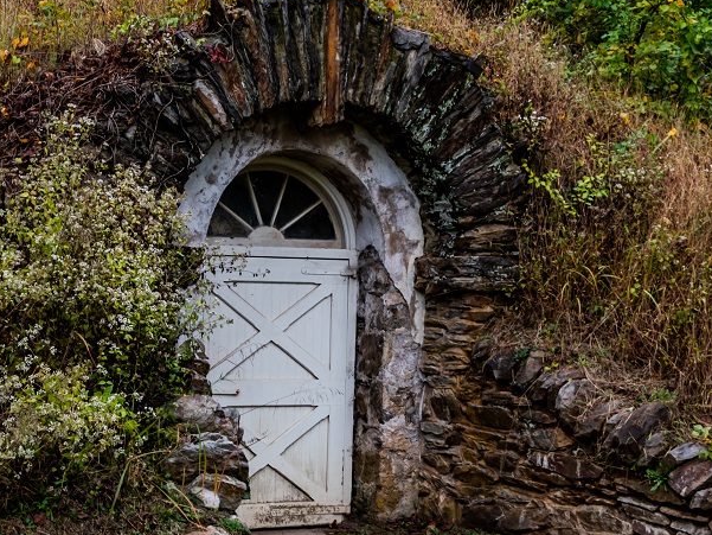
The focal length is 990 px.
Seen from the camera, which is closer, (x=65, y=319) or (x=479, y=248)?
(x=65, y=319)

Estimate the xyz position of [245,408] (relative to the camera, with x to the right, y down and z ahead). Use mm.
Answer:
(-861, 1102, 7710)

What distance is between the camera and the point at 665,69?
1015 centimetres

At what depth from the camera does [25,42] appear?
23.5 ft

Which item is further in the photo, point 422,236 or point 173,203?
point 422,236

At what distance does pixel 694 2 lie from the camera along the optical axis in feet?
40.3

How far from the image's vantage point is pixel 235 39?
6852mm

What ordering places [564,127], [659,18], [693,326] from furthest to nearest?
[659,18]
[564,127]
[693,326]

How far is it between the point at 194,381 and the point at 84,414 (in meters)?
1.34

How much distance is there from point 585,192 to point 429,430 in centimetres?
226

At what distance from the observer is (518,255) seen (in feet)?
25.9

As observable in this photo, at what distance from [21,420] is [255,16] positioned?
3294 millimetres

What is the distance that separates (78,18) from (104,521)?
3.98 m

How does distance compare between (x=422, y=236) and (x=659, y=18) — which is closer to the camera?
(x=422, y=236)

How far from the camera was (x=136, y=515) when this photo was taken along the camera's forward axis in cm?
546

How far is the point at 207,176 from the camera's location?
714cm

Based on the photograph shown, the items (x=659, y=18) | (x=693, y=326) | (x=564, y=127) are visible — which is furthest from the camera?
(x=659, y=18)

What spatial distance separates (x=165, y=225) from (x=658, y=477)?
3616 mm

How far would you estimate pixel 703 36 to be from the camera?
10.3 m

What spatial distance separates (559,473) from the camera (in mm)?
7119

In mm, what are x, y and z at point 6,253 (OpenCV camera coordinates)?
(-1907, -76, 5404)

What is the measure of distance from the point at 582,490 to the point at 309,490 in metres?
2.21

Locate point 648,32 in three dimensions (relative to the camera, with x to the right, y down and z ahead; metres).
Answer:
(3.04, -2.43, 10.45)
